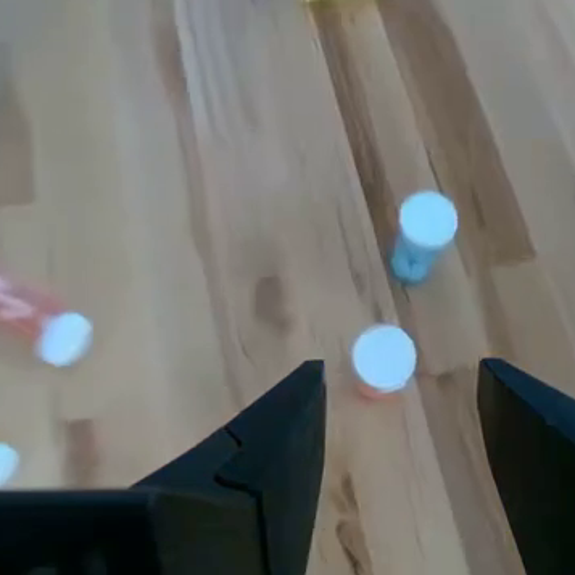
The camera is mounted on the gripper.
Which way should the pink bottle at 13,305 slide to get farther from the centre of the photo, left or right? left
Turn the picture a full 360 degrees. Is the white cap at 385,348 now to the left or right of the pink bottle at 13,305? right
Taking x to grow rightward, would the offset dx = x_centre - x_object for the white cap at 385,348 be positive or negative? negative
